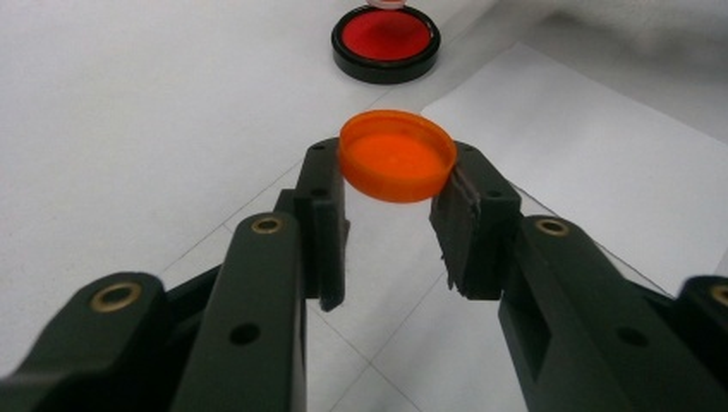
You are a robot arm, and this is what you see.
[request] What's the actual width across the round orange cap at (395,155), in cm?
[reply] Best guess: 3.3 cm.
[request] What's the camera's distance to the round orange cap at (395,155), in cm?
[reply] 10.6 cm.
